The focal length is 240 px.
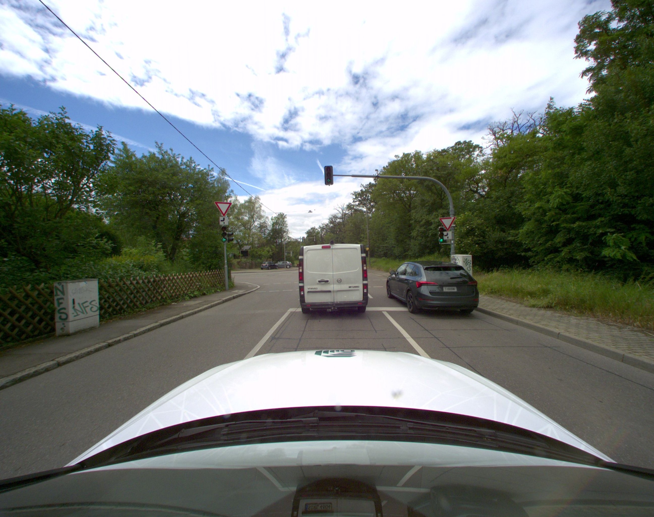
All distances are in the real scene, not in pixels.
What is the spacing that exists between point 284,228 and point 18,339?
6027cm

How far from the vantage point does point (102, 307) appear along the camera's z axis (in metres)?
5.88

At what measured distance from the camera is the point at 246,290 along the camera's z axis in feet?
41.7

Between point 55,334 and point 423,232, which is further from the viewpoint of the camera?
point 423,232

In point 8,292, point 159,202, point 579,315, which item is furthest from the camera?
point 159,202

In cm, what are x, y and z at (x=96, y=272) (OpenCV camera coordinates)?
(-665, 42, 693)

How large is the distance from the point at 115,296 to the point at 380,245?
3317 centimetres

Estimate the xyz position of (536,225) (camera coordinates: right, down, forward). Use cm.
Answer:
(994, -152, 1189)

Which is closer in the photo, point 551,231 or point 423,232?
point 551,231

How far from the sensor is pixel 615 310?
508 centimetres

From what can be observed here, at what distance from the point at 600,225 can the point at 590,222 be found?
0.37 metres

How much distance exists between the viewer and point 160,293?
817 centimetres

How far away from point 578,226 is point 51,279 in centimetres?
1629

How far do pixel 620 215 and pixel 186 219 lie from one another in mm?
19001

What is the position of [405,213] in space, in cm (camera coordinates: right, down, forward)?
(906, -526, 3009)

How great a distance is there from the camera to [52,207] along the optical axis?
6.70m

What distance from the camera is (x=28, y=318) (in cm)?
503

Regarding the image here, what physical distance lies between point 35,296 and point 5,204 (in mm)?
1778

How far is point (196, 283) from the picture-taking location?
1032cm

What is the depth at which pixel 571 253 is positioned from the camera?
973cm

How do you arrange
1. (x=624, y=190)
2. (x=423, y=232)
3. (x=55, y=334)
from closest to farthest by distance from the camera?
(x=55, y=334)
(x=624, y=190)
(x=423, y=232)

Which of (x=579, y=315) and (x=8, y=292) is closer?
(x=8, y=292)

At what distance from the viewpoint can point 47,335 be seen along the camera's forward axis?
494 centimetres
